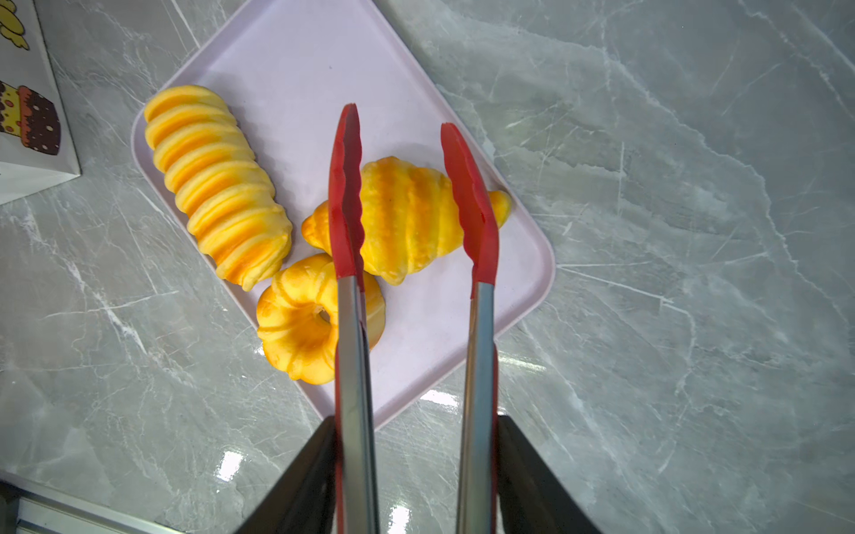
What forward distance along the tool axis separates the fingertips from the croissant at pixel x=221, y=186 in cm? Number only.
14.6

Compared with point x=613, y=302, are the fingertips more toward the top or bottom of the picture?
bottom

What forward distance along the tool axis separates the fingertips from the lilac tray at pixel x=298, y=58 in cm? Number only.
21.9

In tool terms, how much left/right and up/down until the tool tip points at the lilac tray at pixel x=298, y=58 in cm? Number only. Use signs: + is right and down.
(-9.8, -11.6)

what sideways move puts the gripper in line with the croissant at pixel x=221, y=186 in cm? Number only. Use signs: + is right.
-14.0

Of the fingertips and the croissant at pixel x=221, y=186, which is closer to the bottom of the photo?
the fingertips

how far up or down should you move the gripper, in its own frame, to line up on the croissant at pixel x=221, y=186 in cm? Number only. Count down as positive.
-3.8

